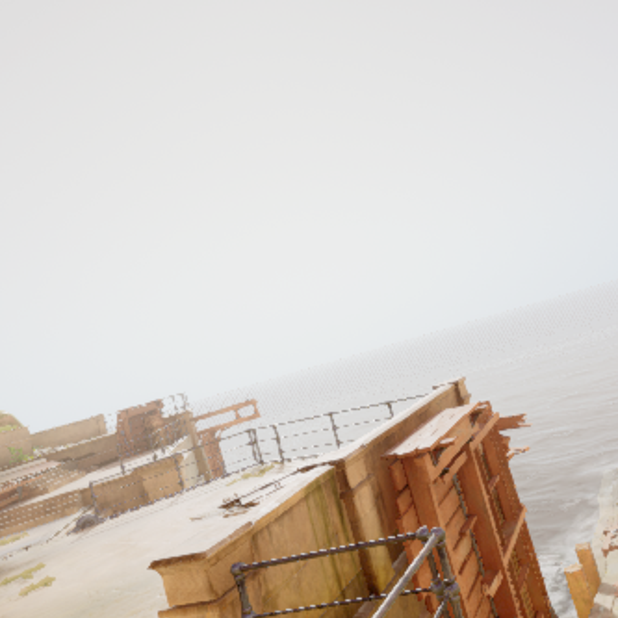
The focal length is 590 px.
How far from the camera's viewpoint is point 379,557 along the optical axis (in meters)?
6.84

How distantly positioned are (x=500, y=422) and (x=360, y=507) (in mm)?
6580

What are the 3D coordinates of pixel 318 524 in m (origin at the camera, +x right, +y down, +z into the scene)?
(0.16, 2.15, 6.22)

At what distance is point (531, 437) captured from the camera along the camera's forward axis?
44.1 metres

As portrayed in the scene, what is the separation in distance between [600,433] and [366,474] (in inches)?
1481

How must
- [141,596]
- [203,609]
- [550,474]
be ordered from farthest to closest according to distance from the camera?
[550,474], [141,596], [203,609]

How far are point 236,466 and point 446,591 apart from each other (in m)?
79.2

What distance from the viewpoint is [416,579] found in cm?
720

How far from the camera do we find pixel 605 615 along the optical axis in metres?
12.6

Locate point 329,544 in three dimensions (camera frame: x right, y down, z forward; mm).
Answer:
(275, 2388, 6287)

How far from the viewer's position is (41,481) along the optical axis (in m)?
23.8

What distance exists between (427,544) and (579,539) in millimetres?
23455

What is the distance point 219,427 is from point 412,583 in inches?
1030

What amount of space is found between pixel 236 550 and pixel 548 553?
22.2m

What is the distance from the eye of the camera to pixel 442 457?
7830 millimetres

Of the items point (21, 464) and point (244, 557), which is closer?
point (244, 557)

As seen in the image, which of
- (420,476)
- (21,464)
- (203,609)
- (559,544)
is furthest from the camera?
(21,464)

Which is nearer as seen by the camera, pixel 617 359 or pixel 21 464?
pixel 21 464

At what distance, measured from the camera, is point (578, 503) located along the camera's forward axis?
27.7 metres

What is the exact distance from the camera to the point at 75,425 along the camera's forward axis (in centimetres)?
3429

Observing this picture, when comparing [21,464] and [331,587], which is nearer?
[331,587]

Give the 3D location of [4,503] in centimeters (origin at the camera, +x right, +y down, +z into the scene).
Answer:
(-960, 622, 2146)

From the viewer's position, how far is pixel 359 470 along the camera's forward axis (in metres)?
7.00
